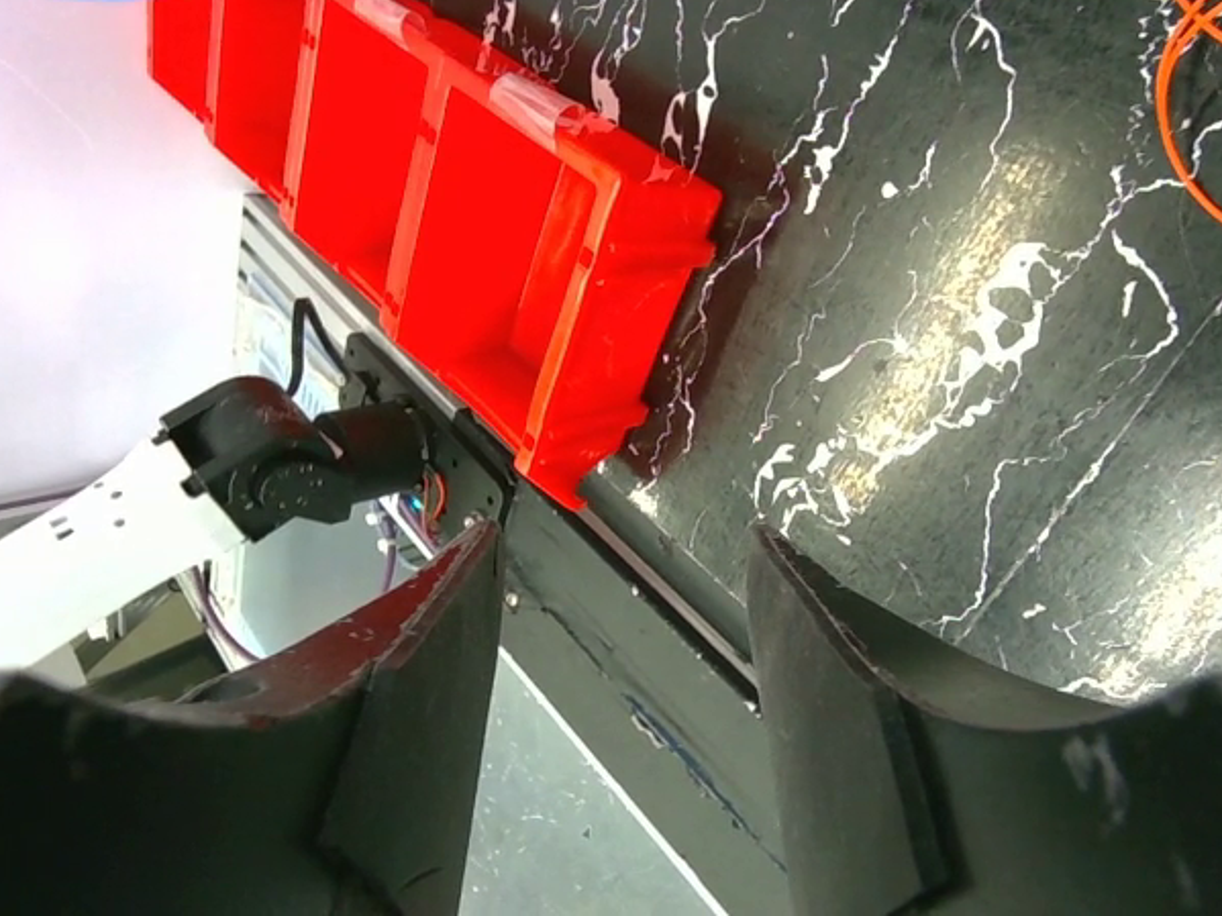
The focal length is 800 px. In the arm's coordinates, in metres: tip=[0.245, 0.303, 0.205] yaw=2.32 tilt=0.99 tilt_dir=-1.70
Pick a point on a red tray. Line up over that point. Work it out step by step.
Red tray: pixel (523, 243)
Where the gripper would land: (1002, 419)
Error right in the picture: about -0.245 m
Error up in the picture: about 0.072 m
Picture right, in the arm's axes = (cos(yaw), sin(yaw)) = (cos(2.32), sin(2.32)) = (-0.681, 0.732)
Picture up, in the arm's axes = (-sin(yaw), cos(yaw)) = (-0.732, -0.681)
Move = error right * picture right + error up * picture up = -0.245 * (-0.681, 0.732) + 0.072 * (-0.732, -0.681) = (0.114, -0.228) m
New position = tip + move = (0.245, 0.303) + (0.114, -0.228) = (0.359, 0.075) m
Distance to move = sqrt(0.114^2 + (-0.228)^2) = 0.255 m
Lined up to begin with (within 0.02 m)? 0.255 >= 0.02, so no
